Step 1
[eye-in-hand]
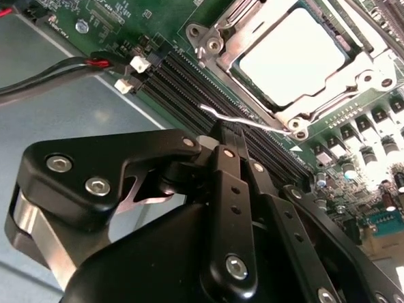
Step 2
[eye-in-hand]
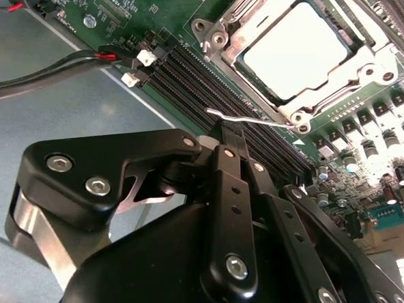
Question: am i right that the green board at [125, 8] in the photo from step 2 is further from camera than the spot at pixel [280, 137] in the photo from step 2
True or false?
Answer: false

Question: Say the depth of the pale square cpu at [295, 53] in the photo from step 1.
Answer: 13.7cm

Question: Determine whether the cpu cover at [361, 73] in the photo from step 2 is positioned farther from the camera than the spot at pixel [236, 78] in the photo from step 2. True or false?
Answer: false

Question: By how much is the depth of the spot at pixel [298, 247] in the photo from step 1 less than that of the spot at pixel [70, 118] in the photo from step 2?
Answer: 10.5cm

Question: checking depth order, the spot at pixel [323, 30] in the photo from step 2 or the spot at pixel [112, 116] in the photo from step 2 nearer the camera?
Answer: the spot at pixel [323, 30] in the photo from step 2

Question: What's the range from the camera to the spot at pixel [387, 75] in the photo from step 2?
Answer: 14.9cm

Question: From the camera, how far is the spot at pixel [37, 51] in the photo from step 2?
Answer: 16.3cm

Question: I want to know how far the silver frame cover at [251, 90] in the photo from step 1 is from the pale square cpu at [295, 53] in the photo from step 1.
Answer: 3.4cm

